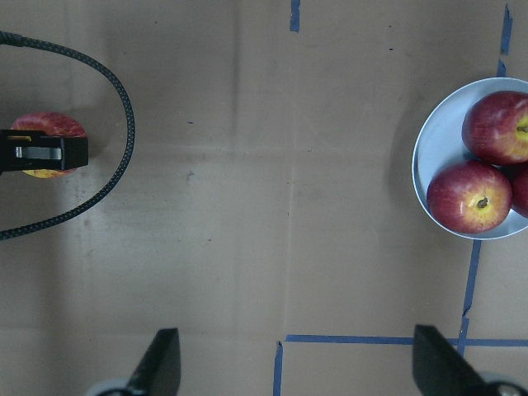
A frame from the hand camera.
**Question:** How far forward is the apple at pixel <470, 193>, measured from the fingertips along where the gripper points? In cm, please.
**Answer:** Still 23 centimeters.

